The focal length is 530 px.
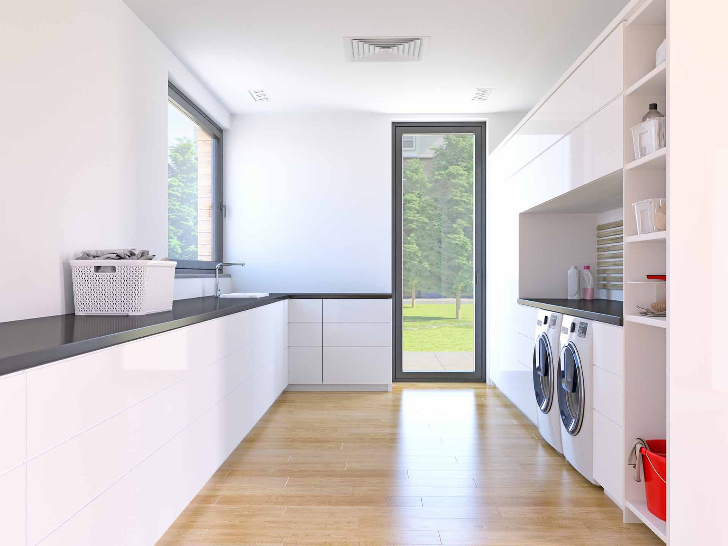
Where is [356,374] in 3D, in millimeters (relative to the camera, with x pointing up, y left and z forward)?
(-880, 61, 4547)

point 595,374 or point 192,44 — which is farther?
point 192,44

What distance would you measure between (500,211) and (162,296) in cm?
300

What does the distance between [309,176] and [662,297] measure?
3508 mm

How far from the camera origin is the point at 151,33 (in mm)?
3188

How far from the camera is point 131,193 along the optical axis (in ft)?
9.65

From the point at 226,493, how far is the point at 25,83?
6.29 feet

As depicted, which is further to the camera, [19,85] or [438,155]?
[438,155]

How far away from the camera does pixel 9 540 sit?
3.51 ft

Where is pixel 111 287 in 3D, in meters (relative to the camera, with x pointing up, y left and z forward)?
(-0.06, 1.05, 2.19)

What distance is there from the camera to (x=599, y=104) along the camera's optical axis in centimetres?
236

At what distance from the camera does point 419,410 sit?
392 cm

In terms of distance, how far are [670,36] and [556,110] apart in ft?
4.03

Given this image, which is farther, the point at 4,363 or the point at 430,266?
the point at 430,266

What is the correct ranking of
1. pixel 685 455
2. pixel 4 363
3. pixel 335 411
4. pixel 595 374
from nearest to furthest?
1. pixel 4 363
2. pixel 685 455
3. pixel 595 374
4. pixel 335 411

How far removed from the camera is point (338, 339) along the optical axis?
14.9 ft

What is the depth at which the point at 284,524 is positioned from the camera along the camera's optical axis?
2100mm

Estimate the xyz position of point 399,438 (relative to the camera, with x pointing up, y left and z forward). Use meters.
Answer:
(-1.02, -0.22, 3.24)

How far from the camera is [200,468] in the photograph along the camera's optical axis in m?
2.25

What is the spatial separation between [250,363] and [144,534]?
153 cm

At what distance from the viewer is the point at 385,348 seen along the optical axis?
4.54m

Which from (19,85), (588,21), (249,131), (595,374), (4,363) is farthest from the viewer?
(249,131)

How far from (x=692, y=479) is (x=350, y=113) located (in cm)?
403
